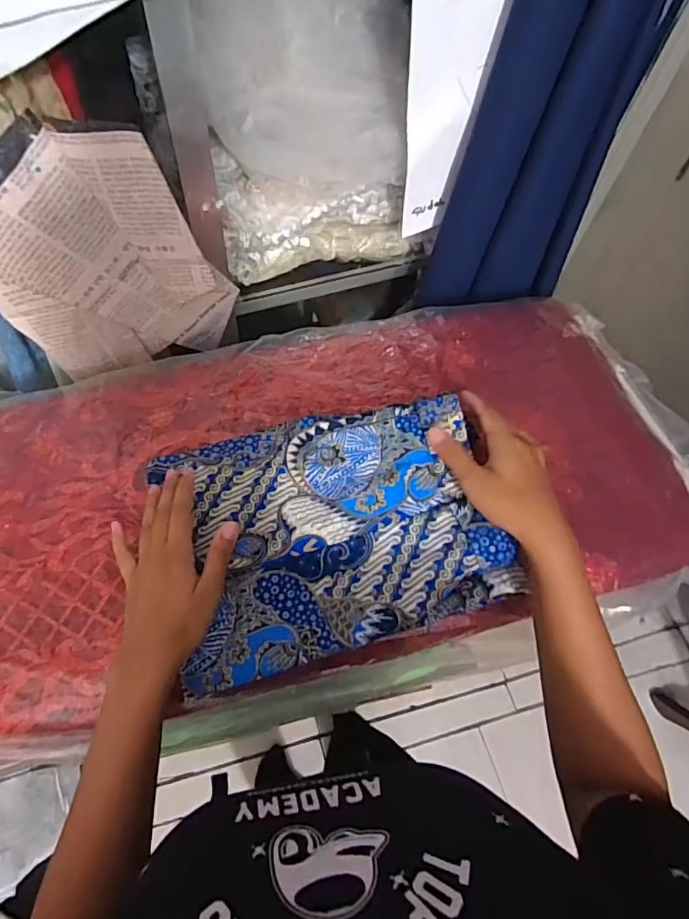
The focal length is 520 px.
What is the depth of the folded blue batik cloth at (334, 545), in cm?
44.0
